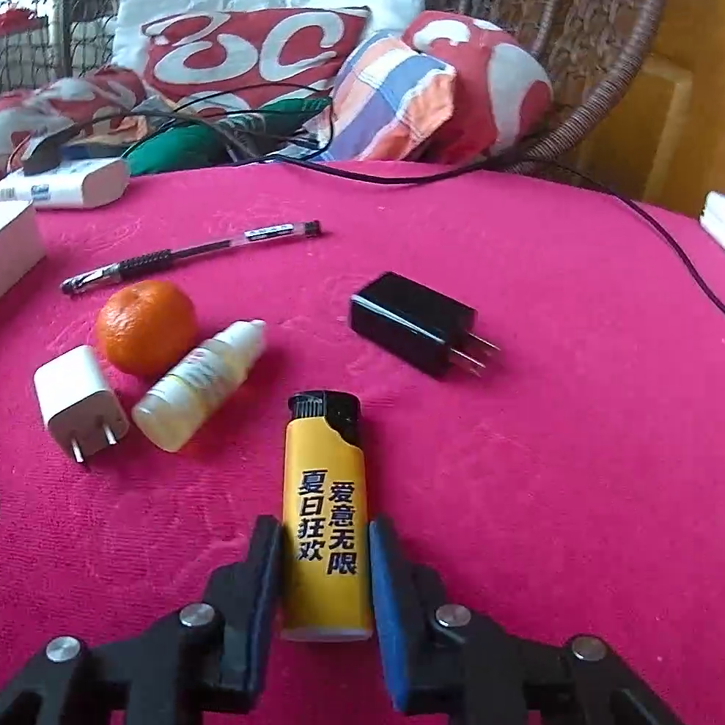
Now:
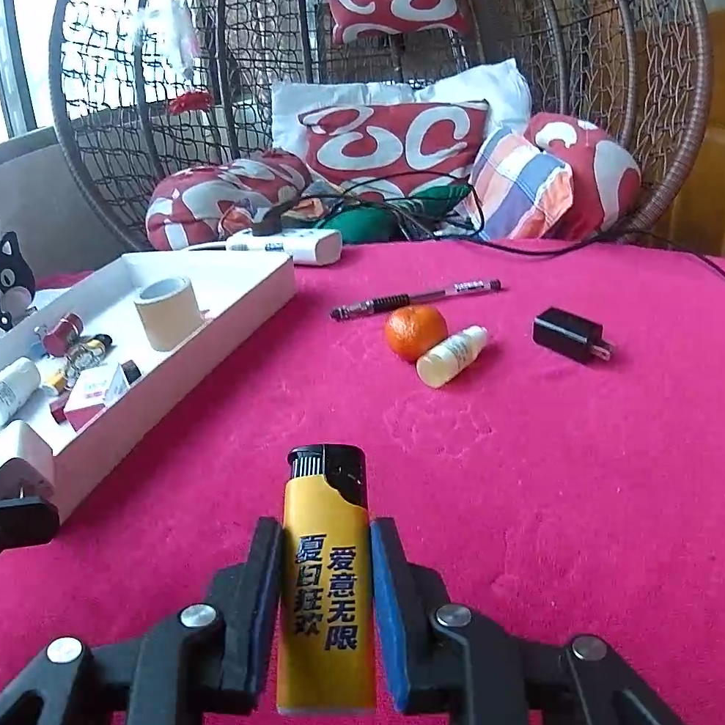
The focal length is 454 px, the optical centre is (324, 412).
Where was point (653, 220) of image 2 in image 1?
[564, 148]
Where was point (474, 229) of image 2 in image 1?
[318, 148]
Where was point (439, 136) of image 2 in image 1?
[303, 44]
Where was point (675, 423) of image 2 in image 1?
[588, 503]
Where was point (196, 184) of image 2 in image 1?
out of view
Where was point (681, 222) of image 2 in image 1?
[592, 158]
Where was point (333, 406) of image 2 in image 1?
[15, 464]
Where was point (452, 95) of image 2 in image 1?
[328, 1]
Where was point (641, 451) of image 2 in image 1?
[519, 573]
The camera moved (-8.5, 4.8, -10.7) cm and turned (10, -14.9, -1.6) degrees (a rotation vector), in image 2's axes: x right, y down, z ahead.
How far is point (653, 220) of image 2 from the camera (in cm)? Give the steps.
In image 1: (564, 148)
Lens distortion: too large to triangulate
Estimated depth ≈ 37.6 cm
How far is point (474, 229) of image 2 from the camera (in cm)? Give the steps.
In image 1: (318, 148)
Lens distortion: too large to triangulate
Estimated depth ≈ 52.7 cm
